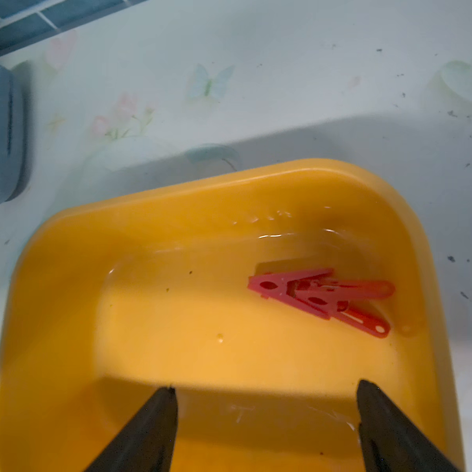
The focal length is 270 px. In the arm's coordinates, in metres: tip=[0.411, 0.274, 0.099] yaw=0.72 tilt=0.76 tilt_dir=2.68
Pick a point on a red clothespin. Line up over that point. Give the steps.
Red clothespin: pixel (320, 295)
Going straight down, the gripper lands at: (304, 358)
Error right in the picture ≈ 0.013 m
Error up in the picture ≈ 0.036 m
Picture right, in the arm's axes = (cos(yaw), sin(yaw)) = (cos(0.72), sin(0.72)) = (0.752, 0.659)
Picture up, in the arm's axes = (-sin(yaw), cos(yaw)) = (-0.659, 0.752)
Move = error right × picture right + error up × picture up = 0.013 × (0.752, 0.659) + 0.036 × (-0.659, 0.752) = (-0.014, 0.036) m
Target = tip + move = (0.411, 0.274) + (-0.014, 0.036) = (0.397, 0.310) m
Distance to move = √((-0.014)² + 0.036²) = 0.039 m
Lined up before the move (within 0.02 m)? 0.039 ≥ 0.02, so no
